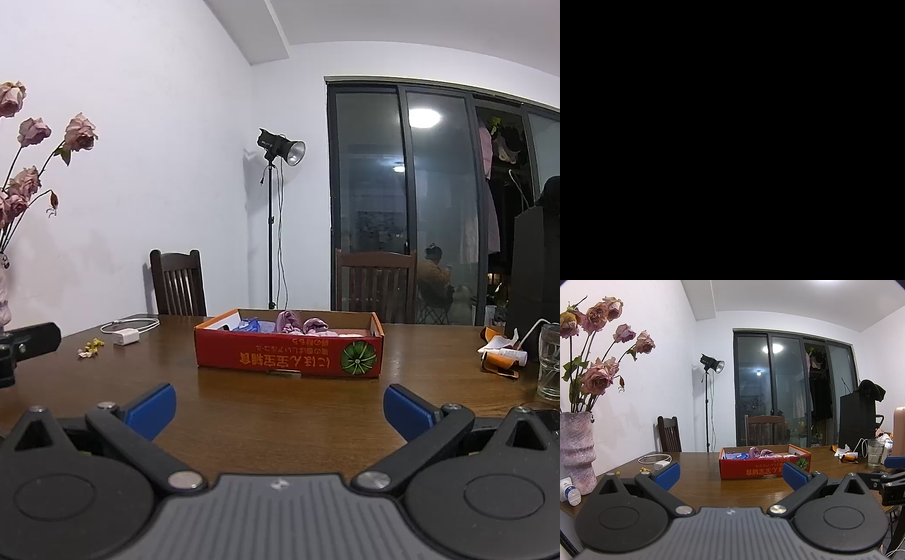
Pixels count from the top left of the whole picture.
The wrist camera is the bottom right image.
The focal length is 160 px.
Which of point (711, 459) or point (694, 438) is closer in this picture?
point (711, 459)

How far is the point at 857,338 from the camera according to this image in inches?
85.44

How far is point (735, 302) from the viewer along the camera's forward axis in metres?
1.969

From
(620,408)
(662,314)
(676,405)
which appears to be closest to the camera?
(620,408)

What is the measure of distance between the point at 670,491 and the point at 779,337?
2.685 m

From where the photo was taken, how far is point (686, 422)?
1.869m

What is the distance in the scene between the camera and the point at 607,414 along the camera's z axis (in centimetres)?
54.6

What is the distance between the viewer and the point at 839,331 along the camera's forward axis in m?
2.174

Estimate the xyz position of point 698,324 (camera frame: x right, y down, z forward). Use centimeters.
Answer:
(-52.9, -161.2, 220.5)

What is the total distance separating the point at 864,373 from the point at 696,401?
310.7cm

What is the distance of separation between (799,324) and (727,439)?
227.2 centimetres

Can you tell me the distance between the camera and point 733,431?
2262 millimetres

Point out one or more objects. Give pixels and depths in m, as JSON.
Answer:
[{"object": "table", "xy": [700, 486], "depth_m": 0.458}]

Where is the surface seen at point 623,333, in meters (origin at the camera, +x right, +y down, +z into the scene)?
(-0.283, -0.240, 0.301)

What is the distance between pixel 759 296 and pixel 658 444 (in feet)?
7.711

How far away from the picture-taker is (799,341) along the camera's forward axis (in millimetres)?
2315

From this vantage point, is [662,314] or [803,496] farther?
[662,314]

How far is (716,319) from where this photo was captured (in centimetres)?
220.5
